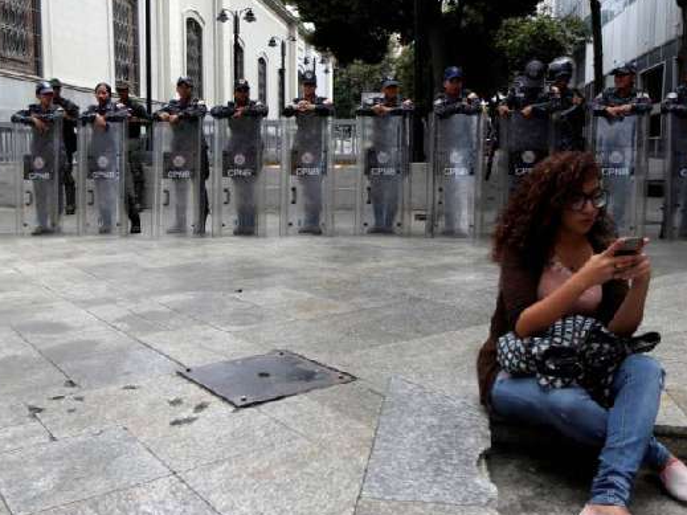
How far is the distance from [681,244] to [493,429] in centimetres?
734

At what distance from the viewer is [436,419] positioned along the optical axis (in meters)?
3.68

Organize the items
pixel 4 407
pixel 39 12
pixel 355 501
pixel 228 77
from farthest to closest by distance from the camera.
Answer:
1. pixel 228 77
2. pixel 39 12
3. pixel 4 407
4. pixel 355 501

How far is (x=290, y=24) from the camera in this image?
2301 inches

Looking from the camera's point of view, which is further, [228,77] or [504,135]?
[228,77]

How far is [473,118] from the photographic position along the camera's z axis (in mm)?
10676

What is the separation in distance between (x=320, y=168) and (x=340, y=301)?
4906 mm

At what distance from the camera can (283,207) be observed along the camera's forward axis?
11335mm

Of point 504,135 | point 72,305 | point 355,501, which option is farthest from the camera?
point 504,135

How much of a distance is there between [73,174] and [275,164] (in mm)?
2929

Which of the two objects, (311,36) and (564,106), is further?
(311,36)

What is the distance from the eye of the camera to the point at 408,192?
11272 mm

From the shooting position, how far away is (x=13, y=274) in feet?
27.0

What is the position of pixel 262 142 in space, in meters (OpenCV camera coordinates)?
(-1.07, -1.52, 11.24)

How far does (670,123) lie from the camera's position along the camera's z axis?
10.4 metres

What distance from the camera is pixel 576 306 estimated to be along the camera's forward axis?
3.13 metres

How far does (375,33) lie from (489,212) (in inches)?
526

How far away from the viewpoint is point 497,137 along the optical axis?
10.9 meters

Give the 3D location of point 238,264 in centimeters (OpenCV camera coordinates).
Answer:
(-108, 7, 872)

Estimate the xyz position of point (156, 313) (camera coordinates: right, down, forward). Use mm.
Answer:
(-1386, 413, 6248)

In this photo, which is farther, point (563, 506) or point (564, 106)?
point (564, 106)

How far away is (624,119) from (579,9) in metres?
29.4

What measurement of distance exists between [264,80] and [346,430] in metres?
50.2
